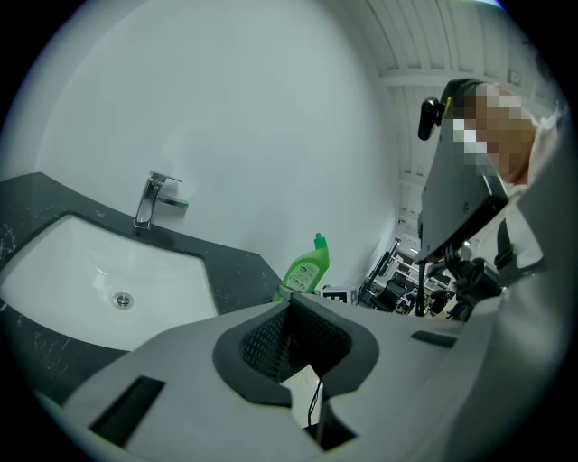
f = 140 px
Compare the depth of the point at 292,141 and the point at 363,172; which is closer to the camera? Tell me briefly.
The point at 292,141.
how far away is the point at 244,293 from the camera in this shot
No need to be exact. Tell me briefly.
I'd say 13 inches.
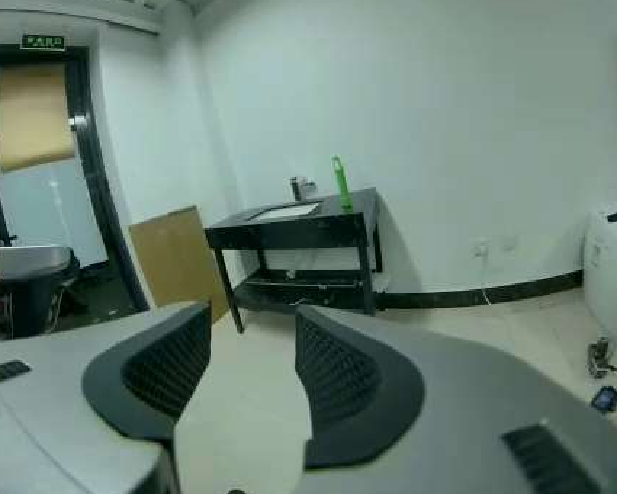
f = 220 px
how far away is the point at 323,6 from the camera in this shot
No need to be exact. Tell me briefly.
I'd say 34 inches.
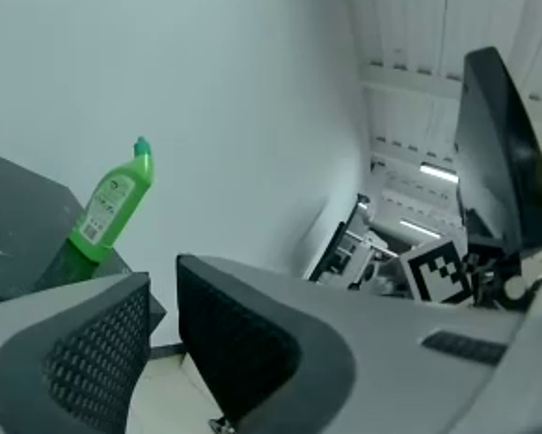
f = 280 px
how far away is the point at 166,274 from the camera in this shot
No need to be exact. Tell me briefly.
I'd say 52 inches.
